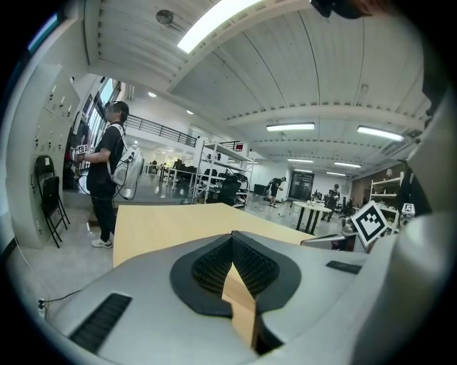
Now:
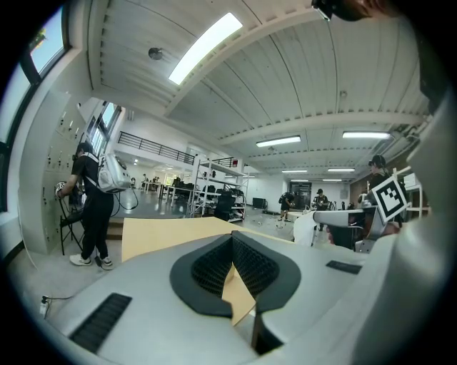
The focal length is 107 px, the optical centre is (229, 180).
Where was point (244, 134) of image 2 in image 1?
[254, 116]
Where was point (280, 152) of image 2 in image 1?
[289, 139]
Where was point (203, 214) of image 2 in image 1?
[206, 199]
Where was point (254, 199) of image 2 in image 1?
[256, 186]
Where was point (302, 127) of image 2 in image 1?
[317, 114]
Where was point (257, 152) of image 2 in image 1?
[264, 137]
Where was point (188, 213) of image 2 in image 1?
[190, 197]
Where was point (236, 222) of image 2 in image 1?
[239, 208]
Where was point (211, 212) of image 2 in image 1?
[214, 197]
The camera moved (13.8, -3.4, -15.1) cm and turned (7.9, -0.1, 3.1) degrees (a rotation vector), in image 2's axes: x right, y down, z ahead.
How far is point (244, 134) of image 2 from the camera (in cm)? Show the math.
In image 1: (254, 116)
Lens distortion: too large to triangulate
Estimated depth ≈ 280.2 cm
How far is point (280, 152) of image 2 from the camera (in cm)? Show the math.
In image 1: (289, 139)
Lens distortion: too large to triangulate
Estimated depth ≈ 376.9 cm
